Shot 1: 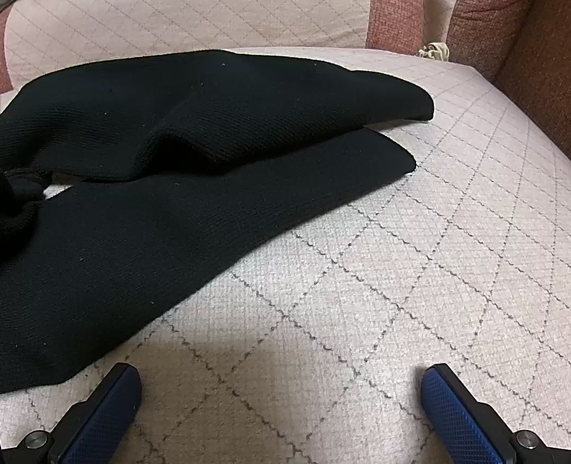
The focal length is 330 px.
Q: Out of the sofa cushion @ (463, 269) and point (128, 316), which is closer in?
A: point (128, 316)
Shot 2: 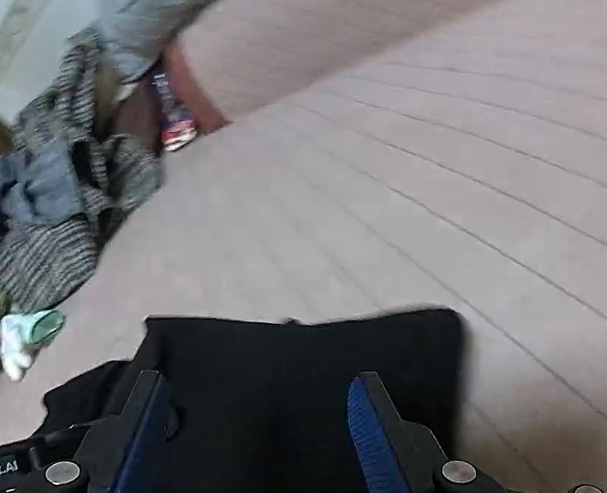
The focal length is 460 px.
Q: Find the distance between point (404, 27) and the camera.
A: 55.5 cm
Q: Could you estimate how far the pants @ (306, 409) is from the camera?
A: 26.0 cm
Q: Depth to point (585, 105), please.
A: 30.1 cm
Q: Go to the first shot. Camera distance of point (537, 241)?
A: 15.2 cm
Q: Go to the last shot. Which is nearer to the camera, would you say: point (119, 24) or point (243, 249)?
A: point (243, 249)
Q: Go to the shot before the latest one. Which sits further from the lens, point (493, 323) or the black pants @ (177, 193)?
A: the black pants @ (177, 193)
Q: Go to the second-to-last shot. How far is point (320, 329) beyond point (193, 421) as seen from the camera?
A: 2.5 cm
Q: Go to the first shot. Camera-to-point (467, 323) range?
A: 11.3 cm
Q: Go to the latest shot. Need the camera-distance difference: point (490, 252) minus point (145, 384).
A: 17.8 cm
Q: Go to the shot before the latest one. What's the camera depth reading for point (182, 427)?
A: 8.4 cm
